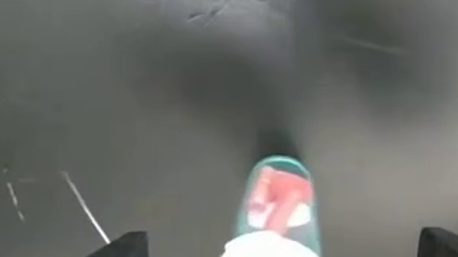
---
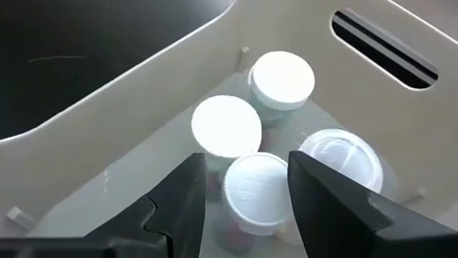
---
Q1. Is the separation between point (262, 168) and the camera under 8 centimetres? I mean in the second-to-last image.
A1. No

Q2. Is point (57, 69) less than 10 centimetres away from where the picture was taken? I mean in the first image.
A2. No

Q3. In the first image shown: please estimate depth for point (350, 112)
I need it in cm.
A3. 15 centimetres

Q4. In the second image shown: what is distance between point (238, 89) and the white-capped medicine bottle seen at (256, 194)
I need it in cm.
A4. 11 centimetres

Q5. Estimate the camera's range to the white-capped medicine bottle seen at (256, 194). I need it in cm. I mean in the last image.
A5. 11 centimetres

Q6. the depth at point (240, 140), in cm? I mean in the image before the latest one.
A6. 16 centimetres

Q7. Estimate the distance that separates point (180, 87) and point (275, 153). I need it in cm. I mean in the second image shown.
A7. 7 centimetres

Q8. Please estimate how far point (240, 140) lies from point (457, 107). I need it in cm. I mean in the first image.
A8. 7 centimetres

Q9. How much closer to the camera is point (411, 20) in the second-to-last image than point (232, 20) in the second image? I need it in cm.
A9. 3 centimetres

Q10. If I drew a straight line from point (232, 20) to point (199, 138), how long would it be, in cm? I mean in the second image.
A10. 7 centimetres

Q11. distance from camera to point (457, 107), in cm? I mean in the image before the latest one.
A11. 14 centimetres

